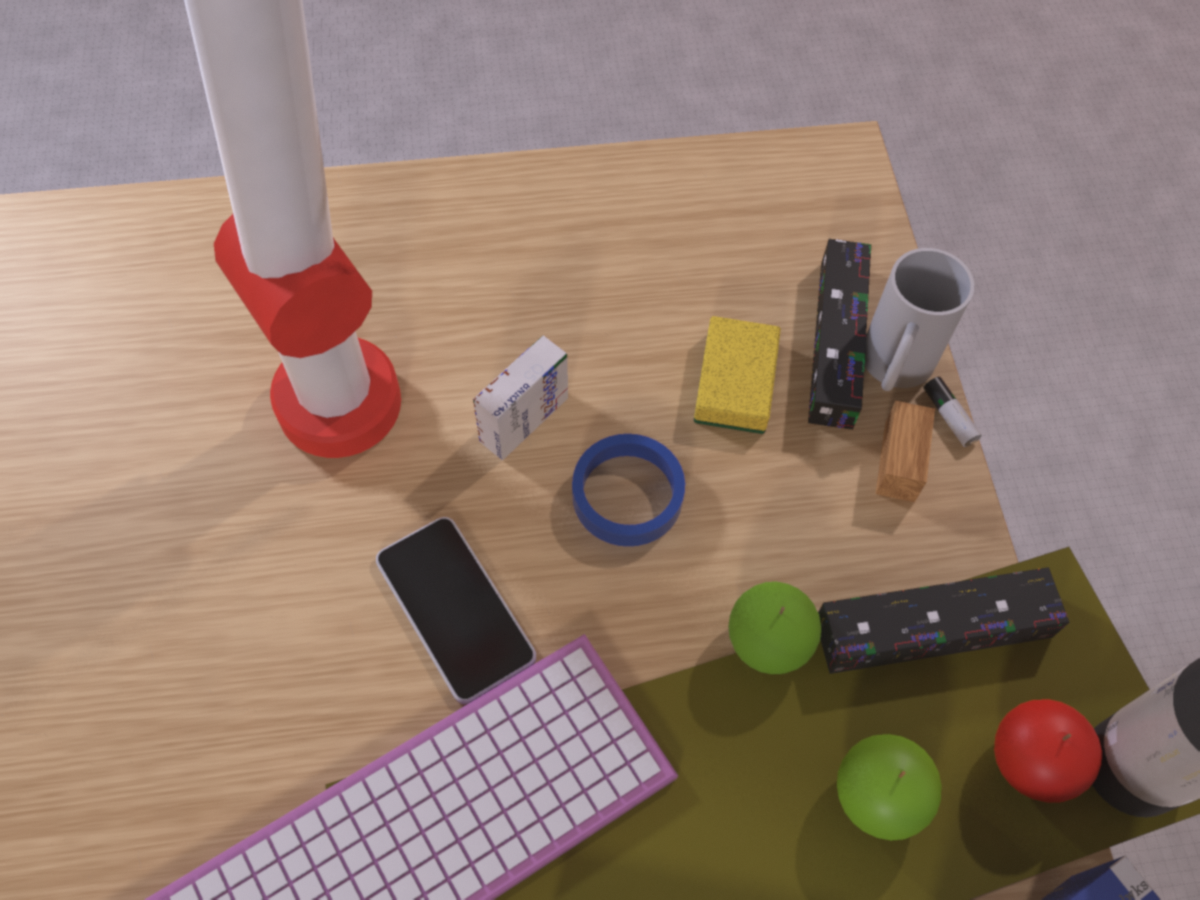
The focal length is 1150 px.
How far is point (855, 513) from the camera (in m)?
0.973
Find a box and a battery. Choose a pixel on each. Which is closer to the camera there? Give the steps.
Box: pixel (940, 620), depth ≈ 88.9 cm
Battery: pixel (952, 411), depth ≈ 100.2 cm
Depths: 88.9 < 100.2
Answer: box
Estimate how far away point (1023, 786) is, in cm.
82.9
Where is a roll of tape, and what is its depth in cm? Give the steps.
Position in the image: (638, 450)
Edges: (628, 433), (628, 546)
Span in pixels = 546 - 433 = 113 px
True span ≈ 9.9 cm
Distance = focal length · true span / span in pixels = 1150 · 9.9 / 113 = 100.8 cm
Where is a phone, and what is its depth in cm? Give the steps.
Position in the image: (455, 610)
Edges: (410, 534), (500, 683)
Span in pixels = √((500 - 410)² + (683 - 534)²) = 174 px
True span ≈ 14.6 cm
Distance = focal length · true span / span in pixels = 1150 · 14.6 / 174 = 96.5 cm
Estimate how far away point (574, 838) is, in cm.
83.1
